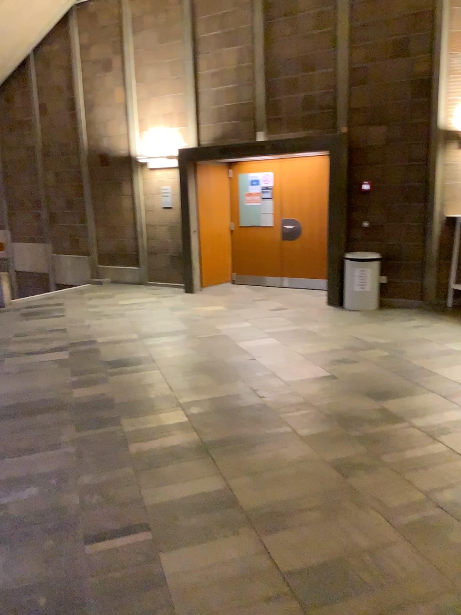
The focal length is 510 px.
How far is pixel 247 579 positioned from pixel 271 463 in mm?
899

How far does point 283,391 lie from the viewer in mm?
3969

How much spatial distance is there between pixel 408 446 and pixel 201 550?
1.47m

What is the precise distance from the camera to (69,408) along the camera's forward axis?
12.3ft

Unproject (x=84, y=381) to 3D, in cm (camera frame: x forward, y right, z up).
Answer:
(427, -122, -68)

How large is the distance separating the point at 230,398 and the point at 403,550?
6.09 feet

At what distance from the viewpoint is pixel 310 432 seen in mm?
3283

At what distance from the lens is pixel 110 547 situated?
225cm

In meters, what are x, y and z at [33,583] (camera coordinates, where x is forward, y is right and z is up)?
(2.06, -0.79, -1.14)

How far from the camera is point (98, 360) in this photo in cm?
480

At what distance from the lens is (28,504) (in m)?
2.60

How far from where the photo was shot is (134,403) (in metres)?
3.81

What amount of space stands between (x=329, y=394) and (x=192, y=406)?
3.44ft

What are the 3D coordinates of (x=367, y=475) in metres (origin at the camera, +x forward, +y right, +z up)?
(2.76, 0.75, -0.95)

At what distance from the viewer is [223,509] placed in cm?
250

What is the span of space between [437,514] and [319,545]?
63cm

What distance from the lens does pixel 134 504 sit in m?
2.56
